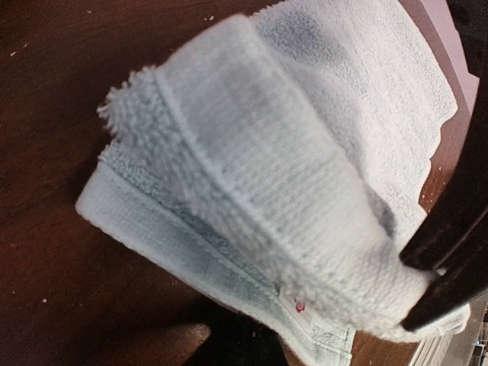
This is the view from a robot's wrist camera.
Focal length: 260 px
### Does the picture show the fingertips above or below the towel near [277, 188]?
below

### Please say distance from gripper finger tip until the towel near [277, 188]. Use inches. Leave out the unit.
3.0

